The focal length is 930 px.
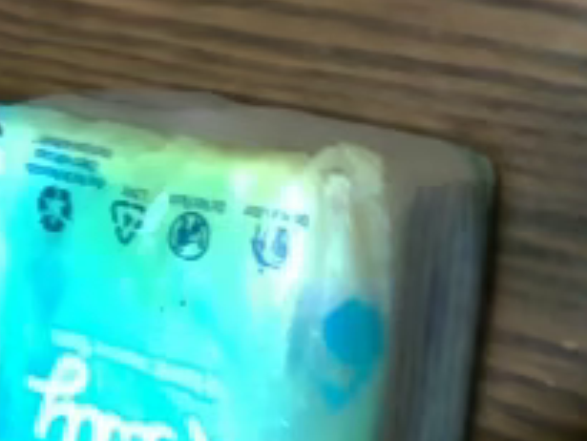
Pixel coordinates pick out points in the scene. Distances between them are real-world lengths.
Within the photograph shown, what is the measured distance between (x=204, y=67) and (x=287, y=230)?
4.6cm

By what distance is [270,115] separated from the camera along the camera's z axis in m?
0.108

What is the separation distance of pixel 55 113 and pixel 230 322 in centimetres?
3.2

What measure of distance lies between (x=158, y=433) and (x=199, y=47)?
0.053m

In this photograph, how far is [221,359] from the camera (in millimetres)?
87

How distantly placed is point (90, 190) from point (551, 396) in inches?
2.11

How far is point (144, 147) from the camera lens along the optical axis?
0.092 meters

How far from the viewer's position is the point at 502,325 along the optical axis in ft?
0.335

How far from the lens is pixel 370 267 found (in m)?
0.082

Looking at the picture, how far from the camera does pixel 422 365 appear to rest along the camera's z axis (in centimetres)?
9.1

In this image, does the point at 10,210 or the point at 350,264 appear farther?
the point at 10,210

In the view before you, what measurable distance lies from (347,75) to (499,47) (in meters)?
0.019

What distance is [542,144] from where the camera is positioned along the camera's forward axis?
9.8 cm

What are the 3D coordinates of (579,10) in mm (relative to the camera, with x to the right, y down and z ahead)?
(29, -22, 94)

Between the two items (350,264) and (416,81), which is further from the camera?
(416,81)

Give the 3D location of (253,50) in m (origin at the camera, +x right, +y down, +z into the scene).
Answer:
(-0.005, -0.021, 0.118)

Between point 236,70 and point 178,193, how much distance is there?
35 millimetres

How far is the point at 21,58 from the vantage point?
5.55 inches

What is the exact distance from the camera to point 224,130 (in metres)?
0.097

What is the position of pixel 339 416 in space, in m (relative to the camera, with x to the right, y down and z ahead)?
(0.004, 0.018, 0.084)
